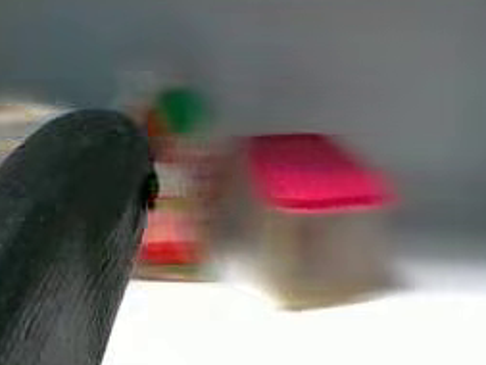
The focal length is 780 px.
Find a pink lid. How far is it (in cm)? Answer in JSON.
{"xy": [300, 171], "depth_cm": 42.1}
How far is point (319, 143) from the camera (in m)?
0.458
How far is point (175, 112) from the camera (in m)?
0.417
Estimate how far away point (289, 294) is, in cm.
40.5
